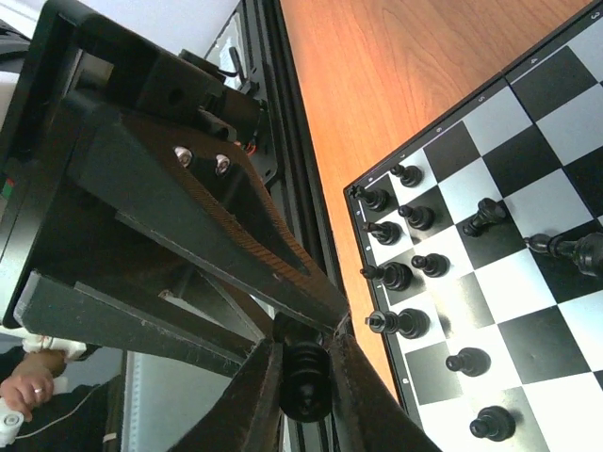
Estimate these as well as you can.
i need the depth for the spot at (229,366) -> 4.0 inches
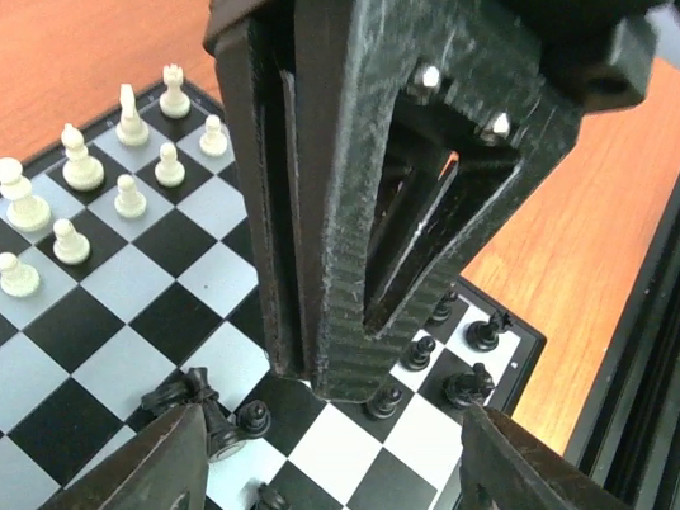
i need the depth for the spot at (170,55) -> 13.7 inches
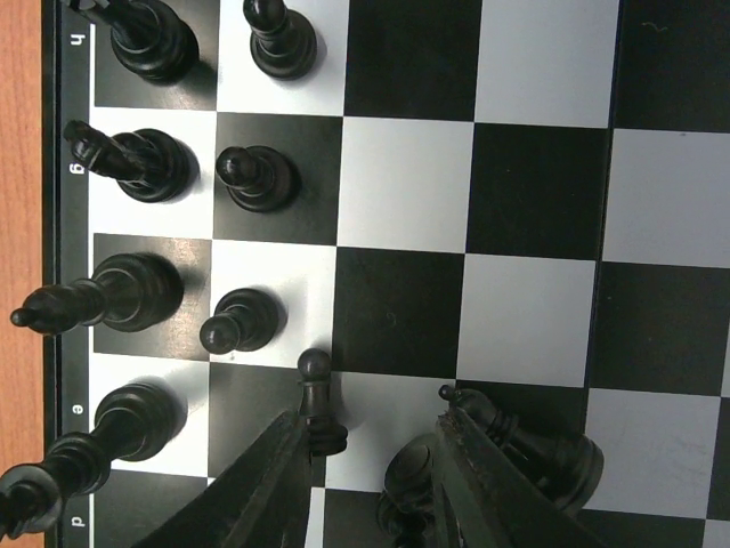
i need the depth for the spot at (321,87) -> 4.3 inches
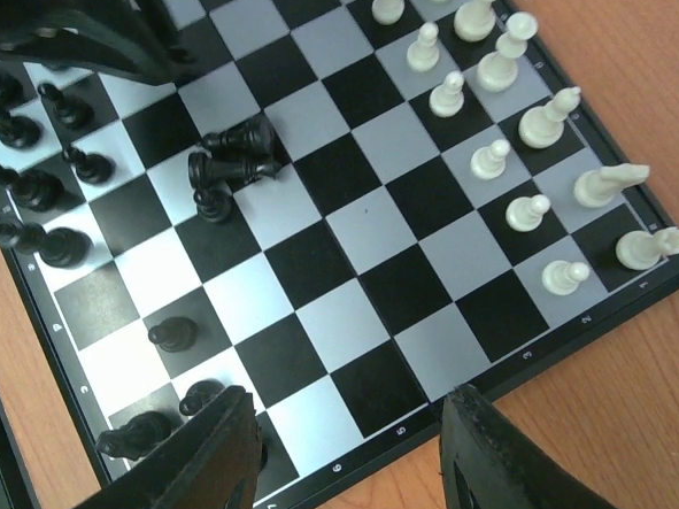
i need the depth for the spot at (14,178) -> 7.8 inches
